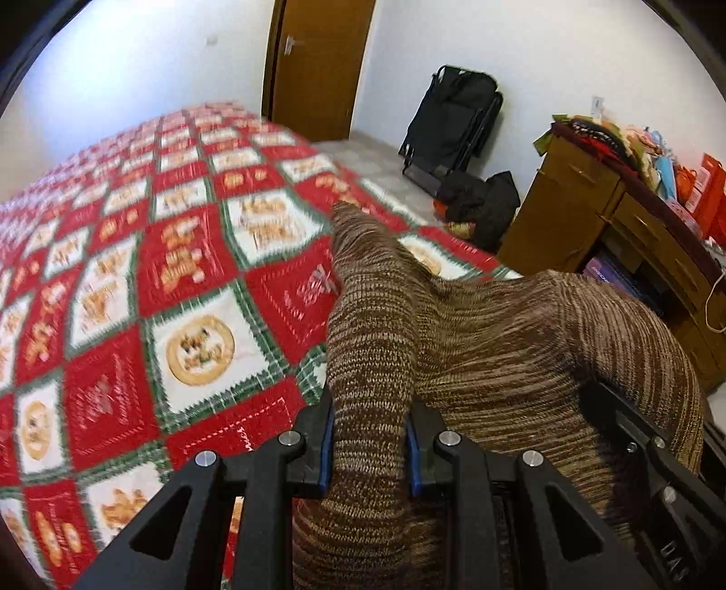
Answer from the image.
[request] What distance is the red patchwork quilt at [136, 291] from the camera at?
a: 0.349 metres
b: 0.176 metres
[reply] b
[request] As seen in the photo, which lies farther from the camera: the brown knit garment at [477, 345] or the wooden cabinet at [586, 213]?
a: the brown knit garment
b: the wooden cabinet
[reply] b
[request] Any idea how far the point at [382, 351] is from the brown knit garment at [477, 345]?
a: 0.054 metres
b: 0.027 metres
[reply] a
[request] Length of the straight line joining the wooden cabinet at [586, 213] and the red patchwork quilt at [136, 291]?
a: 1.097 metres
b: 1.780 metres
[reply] a
